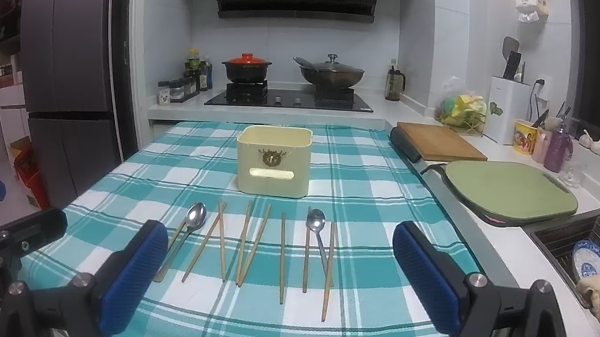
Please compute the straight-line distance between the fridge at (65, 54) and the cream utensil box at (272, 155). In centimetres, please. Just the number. 124.8
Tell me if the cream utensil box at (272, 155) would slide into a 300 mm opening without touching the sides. yep
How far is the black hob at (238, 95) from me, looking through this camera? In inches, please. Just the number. 51.2
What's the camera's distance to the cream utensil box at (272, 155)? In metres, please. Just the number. 0.568
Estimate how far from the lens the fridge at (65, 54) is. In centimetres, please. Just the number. 101.5
